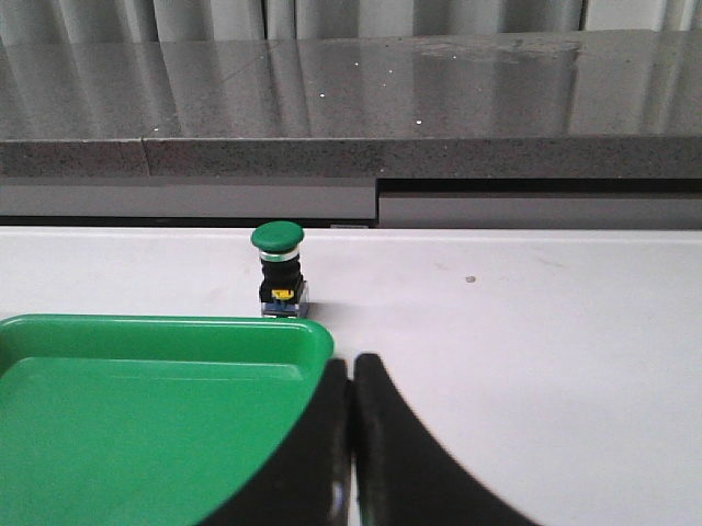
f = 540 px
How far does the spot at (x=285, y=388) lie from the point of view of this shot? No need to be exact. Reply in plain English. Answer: 36 centimetres from the camera.
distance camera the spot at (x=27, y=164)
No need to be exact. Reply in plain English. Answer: Looks like 54 centimetres.
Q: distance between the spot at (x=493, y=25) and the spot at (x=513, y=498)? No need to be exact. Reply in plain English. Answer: My estimate is 94 centimetres.
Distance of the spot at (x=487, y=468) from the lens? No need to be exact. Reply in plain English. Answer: Roughly 30 centimetres from the viewpoint.
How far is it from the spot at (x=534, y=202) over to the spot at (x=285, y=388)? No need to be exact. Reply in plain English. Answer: Best guess: 31 centimetres.
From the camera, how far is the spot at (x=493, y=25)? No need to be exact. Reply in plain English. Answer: Looks like 102 centimetres.
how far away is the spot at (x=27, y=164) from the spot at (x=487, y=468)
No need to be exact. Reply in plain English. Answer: They're about 51 centimetres apart.
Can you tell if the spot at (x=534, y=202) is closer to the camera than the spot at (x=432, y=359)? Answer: No.
